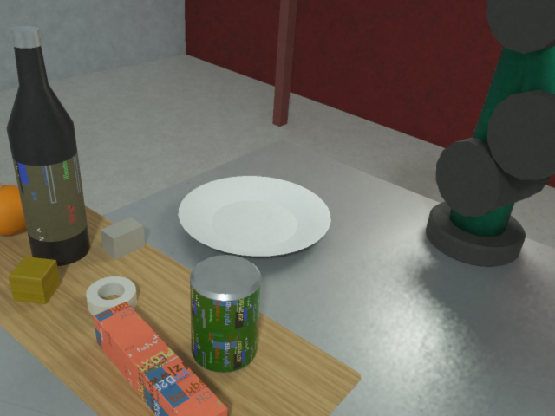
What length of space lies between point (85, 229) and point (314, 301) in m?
0.324

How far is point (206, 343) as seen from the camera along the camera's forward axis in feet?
1.879

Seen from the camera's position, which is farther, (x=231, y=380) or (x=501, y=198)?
(x=501, y=198)

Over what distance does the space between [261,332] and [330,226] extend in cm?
26.4

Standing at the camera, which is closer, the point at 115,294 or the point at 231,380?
the point at 231,380

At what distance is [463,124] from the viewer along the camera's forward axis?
2799mm

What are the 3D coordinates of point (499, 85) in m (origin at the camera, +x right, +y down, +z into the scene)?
(0.286, -0.159, 0.707)

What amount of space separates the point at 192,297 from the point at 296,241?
0.901 ft

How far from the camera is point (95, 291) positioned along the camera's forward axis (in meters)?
0.667

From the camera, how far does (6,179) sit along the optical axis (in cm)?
232.1

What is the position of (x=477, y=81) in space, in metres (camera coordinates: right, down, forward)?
(0.976, -0.621, 2.673)

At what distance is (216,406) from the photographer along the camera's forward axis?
1.661ft

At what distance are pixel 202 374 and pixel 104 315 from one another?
126 millimetres

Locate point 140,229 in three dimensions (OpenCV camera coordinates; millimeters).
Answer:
(-191, 30, 767)

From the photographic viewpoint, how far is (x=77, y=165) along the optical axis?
27.53 inches

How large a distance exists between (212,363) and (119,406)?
0.102 m

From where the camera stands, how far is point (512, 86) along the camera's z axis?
0.690 metres

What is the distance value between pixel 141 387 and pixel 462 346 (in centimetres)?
37.4

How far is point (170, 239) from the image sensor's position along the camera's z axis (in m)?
0.806

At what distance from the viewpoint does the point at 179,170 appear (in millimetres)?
2499
